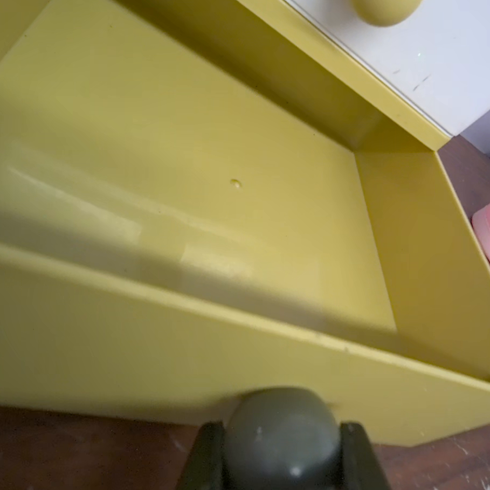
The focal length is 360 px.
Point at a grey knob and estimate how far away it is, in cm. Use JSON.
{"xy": [281, 432], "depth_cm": 7.6}
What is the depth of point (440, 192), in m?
0.20
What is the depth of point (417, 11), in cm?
14.4
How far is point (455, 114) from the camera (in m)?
0.19
